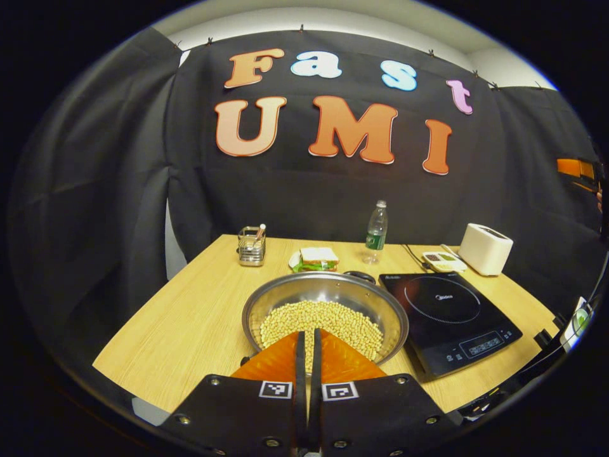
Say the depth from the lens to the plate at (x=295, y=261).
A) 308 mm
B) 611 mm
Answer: B)
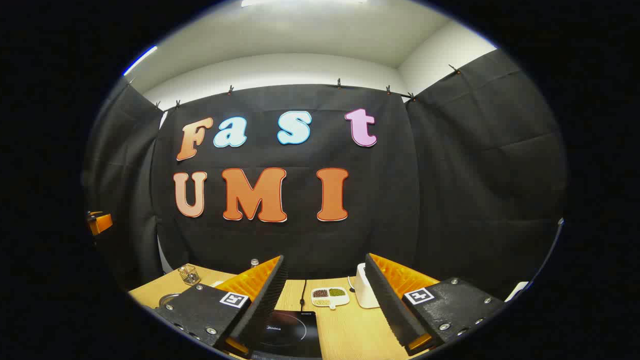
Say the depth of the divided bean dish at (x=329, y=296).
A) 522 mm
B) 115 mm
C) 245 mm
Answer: A)
